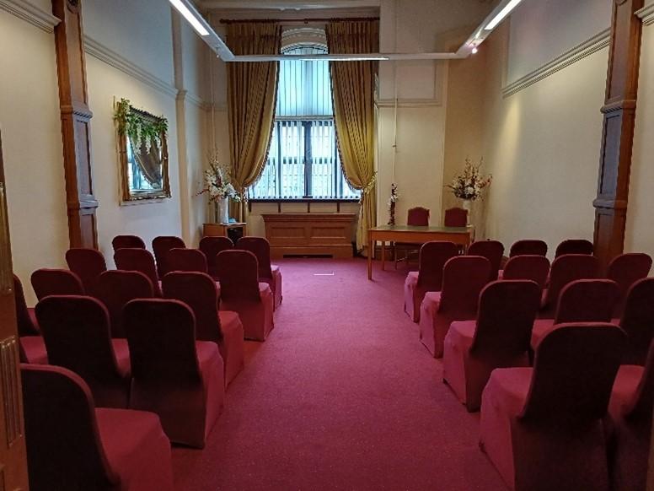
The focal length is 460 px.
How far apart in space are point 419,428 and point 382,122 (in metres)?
6.55

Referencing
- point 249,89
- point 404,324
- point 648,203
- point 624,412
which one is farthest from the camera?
point 249,89

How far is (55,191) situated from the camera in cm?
442

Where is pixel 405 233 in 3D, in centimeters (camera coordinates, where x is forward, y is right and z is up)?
(646, 109, 17)

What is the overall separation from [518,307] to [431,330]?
4.37 ft

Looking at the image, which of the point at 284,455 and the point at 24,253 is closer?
the point at 284,455

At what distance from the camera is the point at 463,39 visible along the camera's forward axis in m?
8.09

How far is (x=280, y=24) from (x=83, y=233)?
5.89 metres

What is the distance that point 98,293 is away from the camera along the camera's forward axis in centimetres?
296

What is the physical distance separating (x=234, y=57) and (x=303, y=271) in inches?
141

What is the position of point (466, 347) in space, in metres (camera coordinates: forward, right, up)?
(2.91, 0.87, -0.63)

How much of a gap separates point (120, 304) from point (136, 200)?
3.40 m

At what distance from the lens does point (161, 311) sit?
7.25 feet

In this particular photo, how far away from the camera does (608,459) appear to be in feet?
6.59

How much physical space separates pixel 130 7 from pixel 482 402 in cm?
607

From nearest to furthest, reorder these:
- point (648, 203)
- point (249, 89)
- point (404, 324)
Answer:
point (648, 203)
point (404, 324)
point (249, 89)

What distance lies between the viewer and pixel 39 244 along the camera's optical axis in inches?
165

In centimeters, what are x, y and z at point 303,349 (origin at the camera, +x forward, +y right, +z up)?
(401, -20, -90)

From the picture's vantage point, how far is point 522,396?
212cm

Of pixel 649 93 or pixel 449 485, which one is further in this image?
pixel 649 93

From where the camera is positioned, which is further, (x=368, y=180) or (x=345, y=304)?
(x=368, y=180)

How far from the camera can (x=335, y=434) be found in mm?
2660

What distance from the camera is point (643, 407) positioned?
1.83 metres
